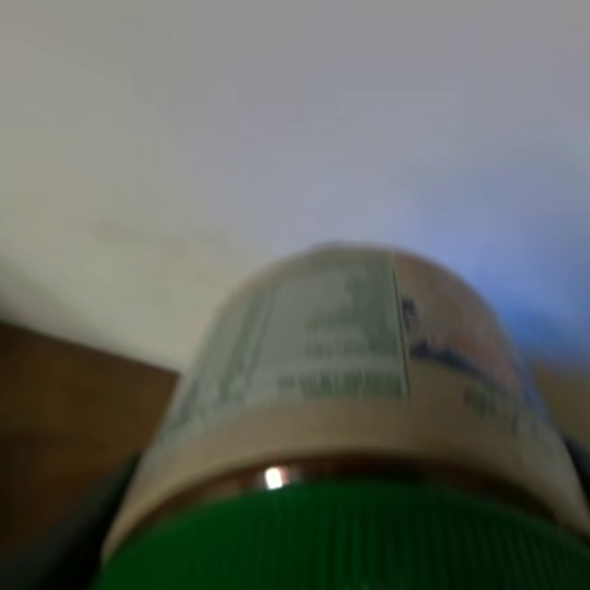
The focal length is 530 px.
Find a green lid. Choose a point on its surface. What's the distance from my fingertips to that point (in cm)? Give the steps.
Where the fingertips would meet: pixel (336, 487), depth ≈ 9.5 cm
Green lid: pixel (312, 535), depth ≈ 5.6 cm
Forward = object depth - fingertip depth = 5.6 - 9.5 = -3.9 cm
Right of the fingertips ≈ -0.2 cm
Down from the fingertips ≈ -0.9 cm
Straight-line distance = √(forward² + right² + down²) = √((-3.9)² + (-0.2)² + (-0.9)²) = 4.0 cm
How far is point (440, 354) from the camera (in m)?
0.078
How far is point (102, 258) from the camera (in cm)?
34.7
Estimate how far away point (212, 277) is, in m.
0.321
